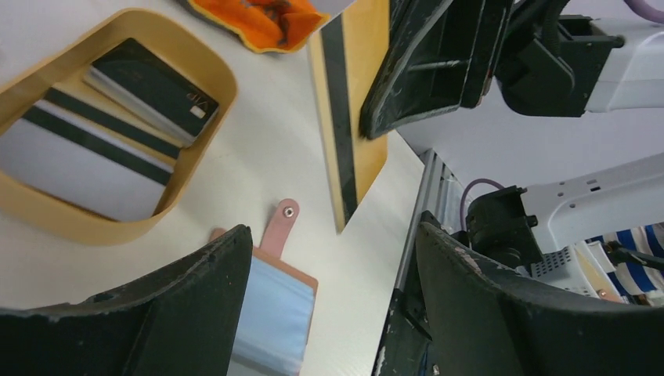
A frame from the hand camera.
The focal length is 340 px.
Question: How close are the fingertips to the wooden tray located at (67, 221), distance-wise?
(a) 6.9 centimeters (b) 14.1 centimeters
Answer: (b)

